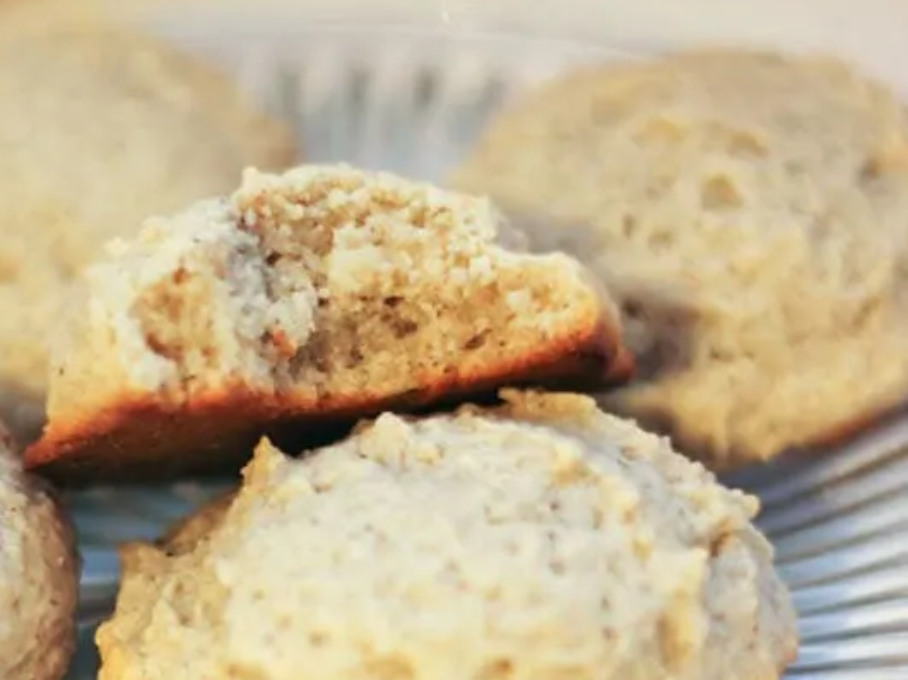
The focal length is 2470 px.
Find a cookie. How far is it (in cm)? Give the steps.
Location: (448, 617)
Edge pixels: (105, 668), (777, 576)
Size in pixels = √((777 − 105)² + (668 − 576)²) = 678 px
Physical size ≈ 6.2 cm
Distance = focal length × physical size / size in pixels = 2470 × 6.2 / 678 = 22.6 cm
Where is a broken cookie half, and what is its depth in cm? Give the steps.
Location: (310, 320)
Edge pixels: (53, 366), (587, 274)
Size in pixels = √((587 − 53)² + (366 − 274)²) = 542 px
Physical size ≈ 5.3 cm
Distance = focal length × physical size / size in pixels = 2470 × 5.3 / 542 = 24.2 cm
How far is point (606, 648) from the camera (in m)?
0.22
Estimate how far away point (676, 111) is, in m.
0.28
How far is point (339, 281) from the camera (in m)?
0.24
